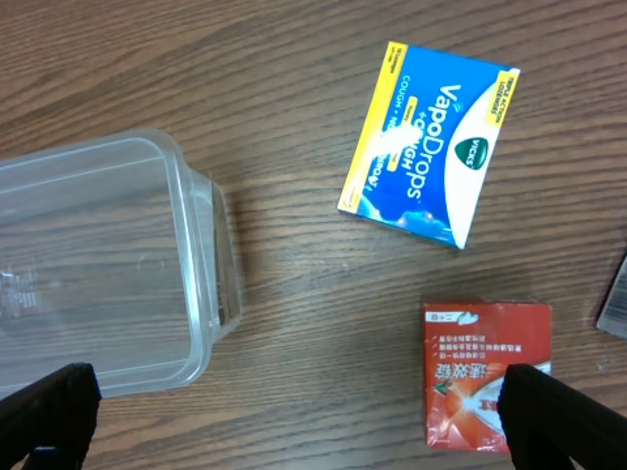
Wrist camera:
[request] What's the minimum gripper opening that fits around the blue lozenge box located at 443,92?
[reply] 78 millimeters
[request] Determine the length of the blue lozenge box located at 443,92.
[reply] 112 millimeters
[request] The blue lozenge box located at 443,92 vs the container located at 75,233, which is nearer the lens?
[reply] the blue lozenge box
[request] Give me the direct distance from the red box located at 483,334 to the blue lozenge box located at 443,92.
[reply] 148 millimeters
